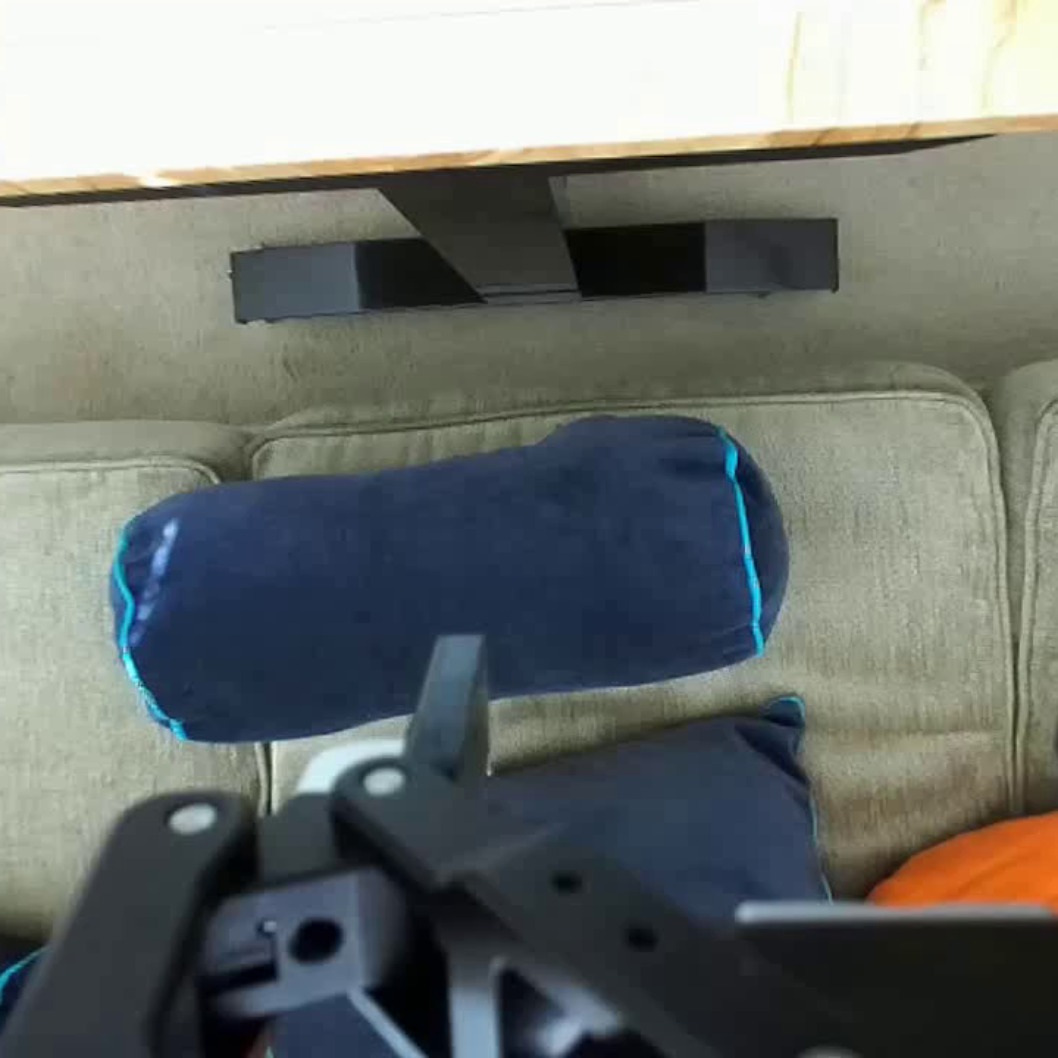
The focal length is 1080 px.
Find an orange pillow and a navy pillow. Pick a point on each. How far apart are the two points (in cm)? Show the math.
Orange pillow: at (1057, 861), depth ≈ 72.0 cm
Navy pillow: at (587, 545), depth ≈ 63.5 cm
Gap in the image plane ≈ 37.9 cm
Depth gap = 72.0 − 63.5 = 8.5 cm
Total distance = √(gap in the image plane² + depth gap²) = √(37.9² + 8.5²) = 38.8 cm
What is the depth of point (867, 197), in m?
1.174
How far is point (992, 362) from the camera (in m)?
1.200
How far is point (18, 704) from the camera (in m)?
0.798
